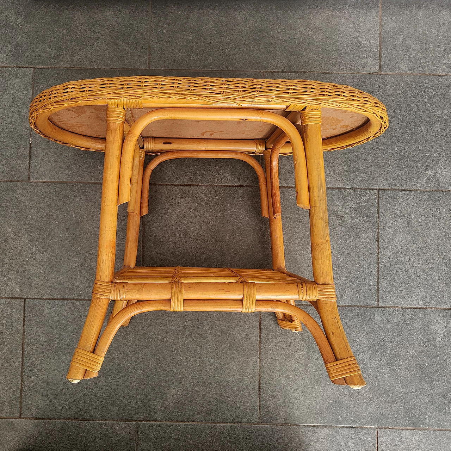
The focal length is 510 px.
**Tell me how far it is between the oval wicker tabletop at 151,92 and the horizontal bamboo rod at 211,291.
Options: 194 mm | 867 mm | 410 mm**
410 mm

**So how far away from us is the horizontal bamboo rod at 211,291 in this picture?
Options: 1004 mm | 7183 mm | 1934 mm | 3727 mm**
1004 mm

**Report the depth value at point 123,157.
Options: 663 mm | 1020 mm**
1020 mm

